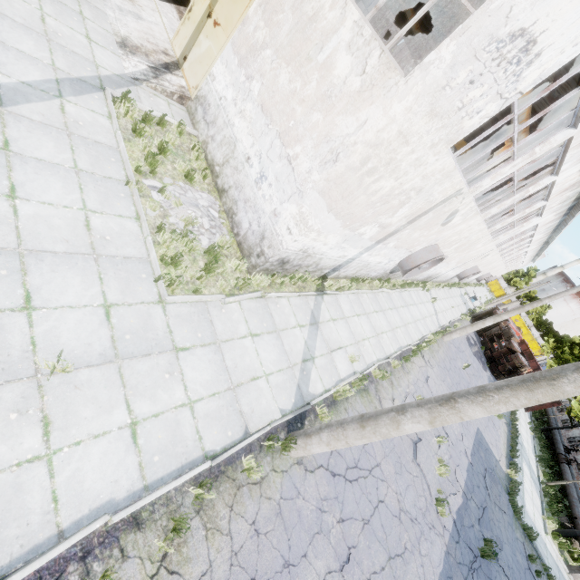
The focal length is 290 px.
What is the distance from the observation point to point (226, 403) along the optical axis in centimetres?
573

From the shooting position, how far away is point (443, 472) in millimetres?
10836

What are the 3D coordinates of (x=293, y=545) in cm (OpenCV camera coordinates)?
(6, 472, 536)

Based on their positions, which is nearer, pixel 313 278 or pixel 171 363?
pixel 171 363

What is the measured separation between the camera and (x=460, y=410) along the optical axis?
14.0 ft

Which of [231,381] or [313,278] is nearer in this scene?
[231,381]

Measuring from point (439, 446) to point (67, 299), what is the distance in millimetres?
13289

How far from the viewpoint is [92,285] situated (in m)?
4.97

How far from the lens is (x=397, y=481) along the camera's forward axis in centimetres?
855

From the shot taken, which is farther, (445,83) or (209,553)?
(445,83)

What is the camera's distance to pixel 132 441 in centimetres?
433

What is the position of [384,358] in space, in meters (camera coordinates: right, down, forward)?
(3.86, 2.79, 11.82)

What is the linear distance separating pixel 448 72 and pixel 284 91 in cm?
383

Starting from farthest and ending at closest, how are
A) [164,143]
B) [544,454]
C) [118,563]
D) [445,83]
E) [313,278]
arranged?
[544,454], [313,278], [164,143], [445,83], [118,563]

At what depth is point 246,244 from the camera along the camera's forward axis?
8.12 metres

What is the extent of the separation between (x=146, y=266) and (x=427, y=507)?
10.7m

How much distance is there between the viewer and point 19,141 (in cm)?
523

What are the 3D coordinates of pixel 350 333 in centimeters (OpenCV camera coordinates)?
(223, 159, 1074)

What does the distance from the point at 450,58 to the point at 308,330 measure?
22.6ft

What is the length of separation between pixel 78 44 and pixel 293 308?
354 inches

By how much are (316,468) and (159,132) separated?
9666 millimetres

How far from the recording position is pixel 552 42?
4266 mm

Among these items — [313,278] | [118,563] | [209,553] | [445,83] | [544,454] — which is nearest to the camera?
[118,563]
